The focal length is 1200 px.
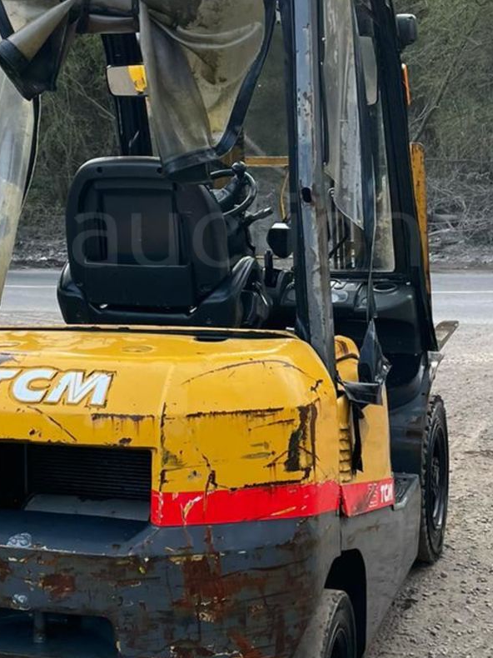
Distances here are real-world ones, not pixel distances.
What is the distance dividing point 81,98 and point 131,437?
60.5ft

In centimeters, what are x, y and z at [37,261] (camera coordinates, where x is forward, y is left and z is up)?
(1913, 336, 108)

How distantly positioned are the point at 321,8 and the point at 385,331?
1996 mm

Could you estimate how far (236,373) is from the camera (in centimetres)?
314

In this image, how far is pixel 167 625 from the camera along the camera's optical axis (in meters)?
3.10

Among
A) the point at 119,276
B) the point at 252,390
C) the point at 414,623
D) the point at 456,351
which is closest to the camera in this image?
the point at 252,390

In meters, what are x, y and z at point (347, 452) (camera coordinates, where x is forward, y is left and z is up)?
(3.56, -0.30, -0.36)

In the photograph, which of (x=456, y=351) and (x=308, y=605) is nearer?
(x=308, y=605)

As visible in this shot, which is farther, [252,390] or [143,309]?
[143,309]

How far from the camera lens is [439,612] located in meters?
4.97

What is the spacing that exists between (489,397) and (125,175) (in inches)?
216

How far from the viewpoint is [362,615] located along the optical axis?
4.02m

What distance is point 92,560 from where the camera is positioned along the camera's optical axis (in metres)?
3.09

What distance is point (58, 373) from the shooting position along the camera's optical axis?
320 cm

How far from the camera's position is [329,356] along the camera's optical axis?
136 inches

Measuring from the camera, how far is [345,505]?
3.57 metres

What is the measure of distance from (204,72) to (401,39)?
4.10 feet

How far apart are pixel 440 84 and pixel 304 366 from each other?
55.3ft

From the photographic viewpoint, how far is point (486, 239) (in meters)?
18.3

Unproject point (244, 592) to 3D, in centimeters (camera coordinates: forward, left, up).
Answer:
(316, 1, -67)

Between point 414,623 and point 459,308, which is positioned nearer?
point 414,623

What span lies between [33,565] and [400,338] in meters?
2.35

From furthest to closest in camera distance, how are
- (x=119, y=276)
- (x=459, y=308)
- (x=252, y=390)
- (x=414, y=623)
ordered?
1. (x=459, y=308)
2. (x=414, y=623)
3. (x=119, y=276)
4. (x=252, y=390)
